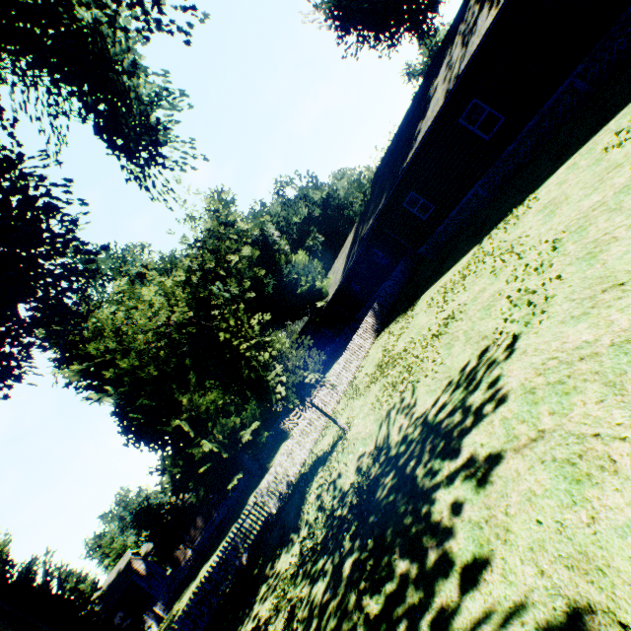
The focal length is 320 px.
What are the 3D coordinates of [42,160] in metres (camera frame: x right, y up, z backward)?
(-13.91, 7.92, -16.09)

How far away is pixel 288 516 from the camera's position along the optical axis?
1230 centimetres

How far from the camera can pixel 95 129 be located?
15.2 m

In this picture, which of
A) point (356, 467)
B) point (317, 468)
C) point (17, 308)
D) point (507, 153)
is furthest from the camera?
point (17, 308)

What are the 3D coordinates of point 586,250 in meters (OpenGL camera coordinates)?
(4.88, 1.16, -5.69)

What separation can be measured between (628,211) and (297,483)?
14.2 meters

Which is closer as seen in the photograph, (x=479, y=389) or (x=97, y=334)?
(x=479, y=389)

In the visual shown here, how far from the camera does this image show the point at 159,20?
39.0ft

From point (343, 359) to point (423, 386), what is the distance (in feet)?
33.7

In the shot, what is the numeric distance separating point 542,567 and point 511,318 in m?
4.53

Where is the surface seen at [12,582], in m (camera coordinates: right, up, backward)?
(-17.12, -15.06, -17.81)

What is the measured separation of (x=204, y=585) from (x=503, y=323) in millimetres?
14687

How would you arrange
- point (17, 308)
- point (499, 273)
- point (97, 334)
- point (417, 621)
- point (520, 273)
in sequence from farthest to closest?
point (97, 334) > point (17, 308) > point (499, 273) > point (520, 273) > point (417, 621)

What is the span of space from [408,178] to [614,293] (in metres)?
14.8

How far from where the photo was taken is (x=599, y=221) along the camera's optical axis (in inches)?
232

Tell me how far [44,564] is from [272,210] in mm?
38491

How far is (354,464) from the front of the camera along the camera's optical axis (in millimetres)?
9945

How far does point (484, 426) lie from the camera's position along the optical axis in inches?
204

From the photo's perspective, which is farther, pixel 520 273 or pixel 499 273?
pixel 499 273

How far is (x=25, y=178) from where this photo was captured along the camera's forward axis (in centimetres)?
1399

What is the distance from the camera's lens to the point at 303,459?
15.7 metres

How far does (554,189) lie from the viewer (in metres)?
8.97

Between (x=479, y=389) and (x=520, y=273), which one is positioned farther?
(x=520, y=273)
